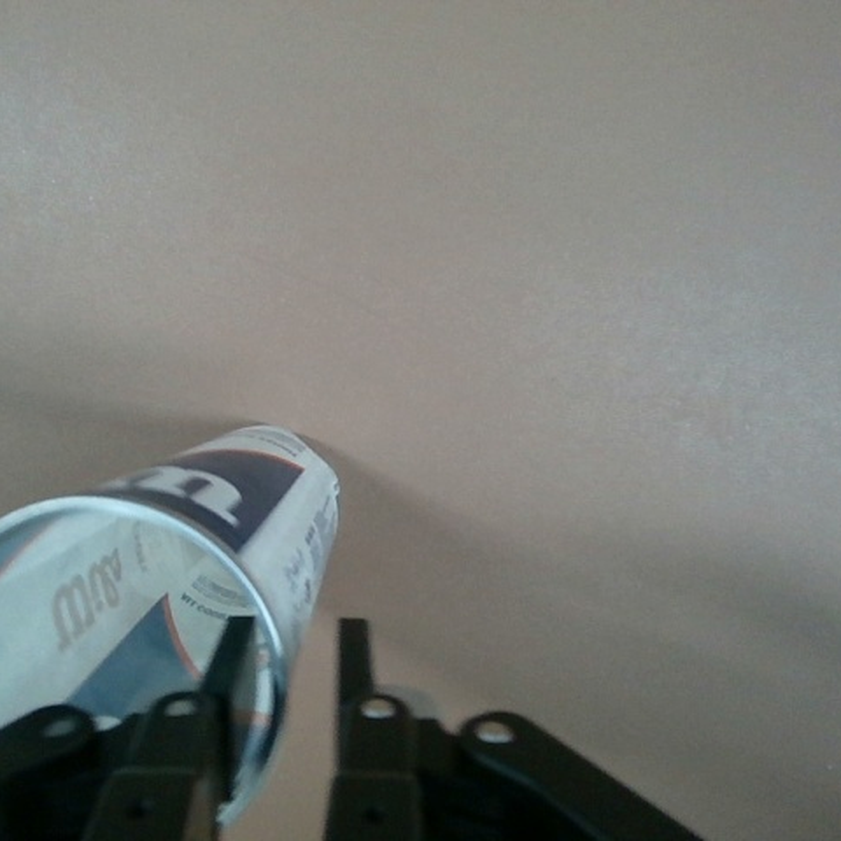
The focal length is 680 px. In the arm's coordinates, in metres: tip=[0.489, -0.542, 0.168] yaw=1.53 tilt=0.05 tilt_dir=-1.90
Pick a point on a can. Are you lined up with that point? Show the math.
Can: pixel (93, 600)
Going straight down, the gripper lands at: (295, 684)
Offset right in the picture ≈ -0.064 m
Offset up in the picture ≈ 0.009 m
Picture right, in the arm's axes = (cos(yaw), sin(yaw)) = (cos(1.53), sin(1.53)) = (0.041, 0.999)
Picture up, in the arm's axes = (-sin(yaw), cos(yaw)) = (-0.999, 0.041)
Move = offset right · picture right + offset up · picture up = -0.064 · (0.041, 0.999) + 0.009 · (-0.999, 0.041) = (-0.012, -0.064) m
Target = tip + move = (0.489, -0.542) + (-0.012, -0.064) = (0.477, -0.606) m
Length of the move = √((-0.012)² + (-0.064)²) = 0.065 m
Lined up (within 0.02 m)? 0.065 ≥ 0.02, so no
